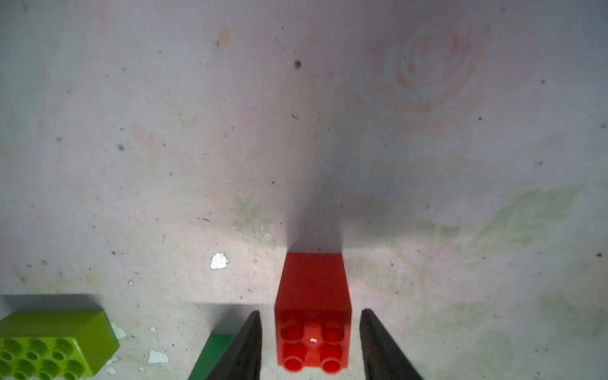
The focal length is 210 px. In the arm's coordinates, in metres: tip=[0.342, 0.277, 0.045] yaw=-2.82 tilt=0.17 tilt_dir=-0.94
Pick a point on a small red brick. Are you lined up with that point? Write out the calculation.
Small red brick: pixel (312, 286)
Where the gripper would land: (308, 317)
Error right in the image ≈ 0.001 m
Error up in the image ≈ 0.012 m
Image right, in the arm's axes = (cos(yaw), sin(yaw)) = (cos(-2.82), sin(-2.82)) = (-0.949, -0.316)
Image up, in the arm's axes = (-sin(yaw), cos(yaw)) = (0.316, -0.949)
Move = error right × image right + error up × image up = 0.001 × (-0.949, -0.316) + 0.012 × (0.316, -0.949) = (0.003, -0.012) m
Goal = tip + move = (0.342, 0.277) + (0.003, -0.012) = (0.345, 0.265) m
Distance to move = √(0.003² + (-0.012)²) = 0.012 m
Lined up (within 0.02 m)? 0.012 < 0.02, so yes
